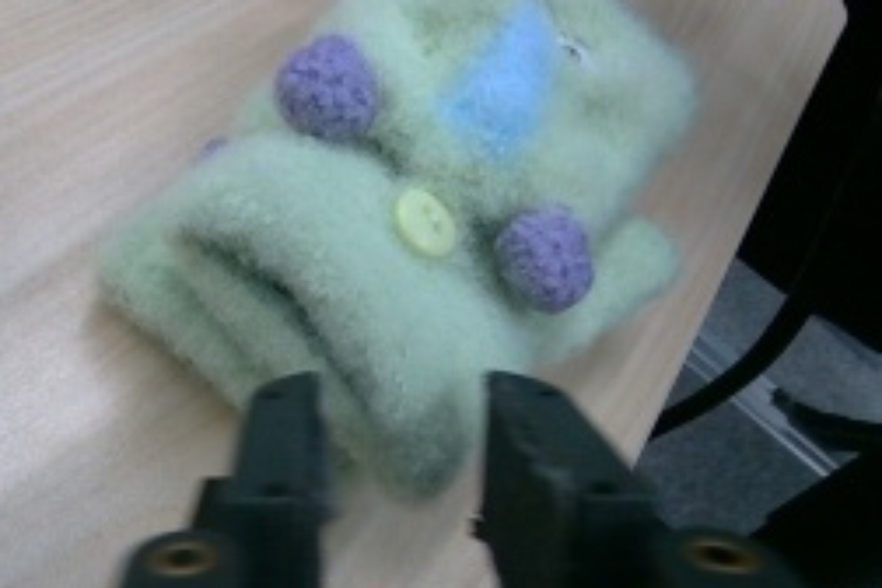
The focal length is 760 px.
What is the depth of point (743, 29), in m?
0.277
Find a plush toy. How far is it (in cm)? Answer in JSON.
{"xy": [397, 246], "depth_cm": 11.3}
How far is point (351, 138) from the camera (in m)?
0.116
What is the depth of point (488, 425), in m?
0.094
